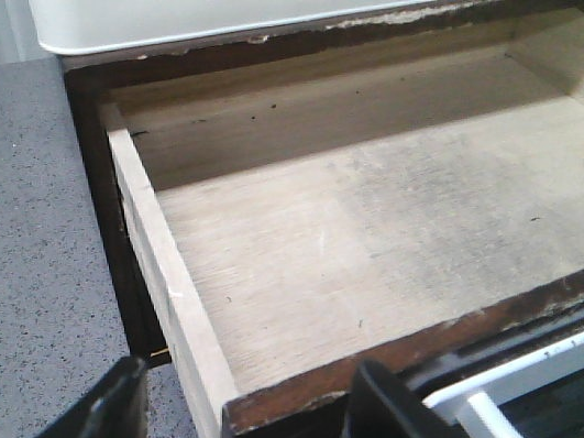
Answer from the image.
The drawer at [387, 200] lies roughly 21.6 cm from the fingertips.
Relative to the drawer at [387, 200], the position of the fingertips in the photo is lower.
